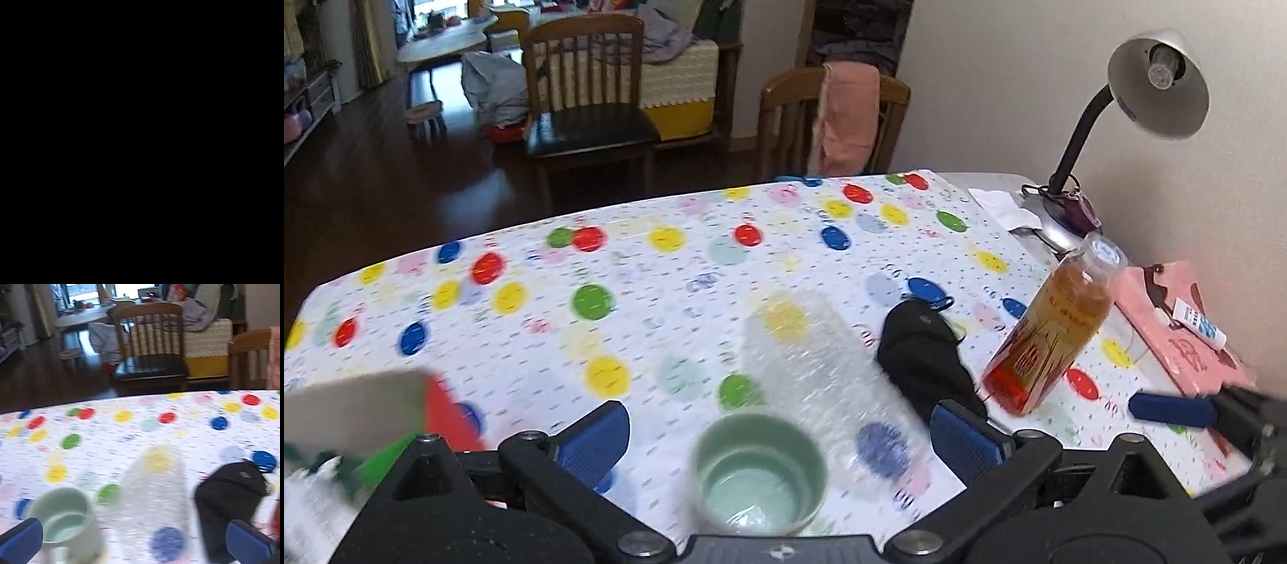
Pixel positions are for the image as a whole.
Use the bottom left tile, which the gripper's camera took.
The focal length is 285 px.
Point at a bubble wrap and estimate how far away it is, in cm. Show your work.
Pixel: (154, 500)
Edges: (109, 508), (187, 506)
Size in pixels = √((187 - 109)² + (508 - 506)²) = 78 px
Physical size ≈ 11.0 cm
Depth = focal length · physical size / size in pixels = 285 · 11.0 / 78 = 40.2 cm
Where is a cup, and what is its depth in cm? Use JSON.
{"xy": [65, 526], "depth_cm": 36.2}
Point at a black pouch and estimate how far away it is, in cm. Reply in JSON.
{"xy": [229, 495], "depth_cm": 34.8}
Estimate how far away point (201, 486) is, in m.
0.375
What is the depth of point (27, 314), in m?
4.082
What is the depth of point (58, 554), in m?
0.280
